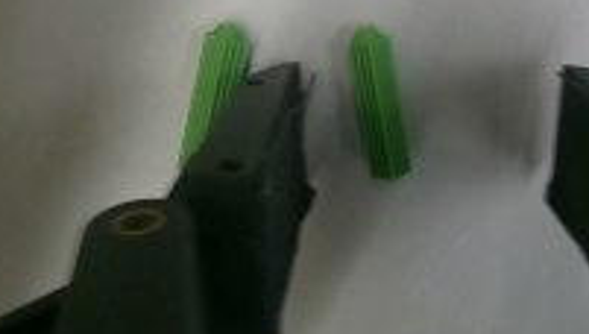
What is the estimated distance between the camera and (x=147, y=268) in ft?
0.208

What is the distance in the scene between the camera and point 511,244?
0.118m

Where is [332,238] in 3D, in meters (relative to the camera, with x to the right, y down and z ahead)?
(0.007, 0.013, 0.120)

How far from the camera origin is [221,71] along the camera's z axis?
10.5 cm

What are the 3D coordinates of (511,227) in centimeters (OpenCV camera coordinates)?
(4.1, 1.1, 11.7)

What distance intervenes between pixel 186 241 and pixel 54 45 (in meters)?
0.057

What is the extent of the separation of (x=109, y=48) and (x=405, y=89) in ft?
0.163

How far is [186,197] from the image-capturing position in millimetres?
71

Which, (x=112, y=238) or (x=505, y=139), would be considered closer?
(x=112, y=238)

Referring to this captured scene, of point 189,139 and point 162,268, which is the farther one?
point 189,139

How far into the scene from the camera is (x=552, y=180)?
0.347 ft

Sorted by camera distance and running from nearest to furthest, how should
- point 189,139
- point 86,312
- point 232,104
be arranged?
1. point 86,312
2. point 232,104
3. point 189,139

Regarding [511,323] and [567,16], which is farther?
[511,323]

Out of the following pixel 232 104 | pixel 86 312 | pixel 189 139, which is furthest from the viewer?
pixel 189 139

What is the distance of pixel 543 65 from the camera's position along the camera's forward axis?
0.104 m

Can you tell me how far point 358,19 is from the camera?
4.06 inches

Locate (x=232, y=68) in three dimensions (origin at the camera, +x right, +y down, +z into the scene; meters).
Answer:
(-0.010, -0.016, 0.105)

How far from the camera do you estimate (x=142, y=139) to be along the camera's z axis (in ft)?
0.373

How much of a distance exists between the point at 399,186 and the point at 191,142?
3.7cm

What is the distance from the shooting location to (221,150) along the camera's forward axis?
76 mm

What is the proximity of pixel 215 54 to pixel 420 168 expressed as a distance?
0.135ft

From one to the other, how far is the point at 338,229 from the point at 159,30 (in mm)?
47
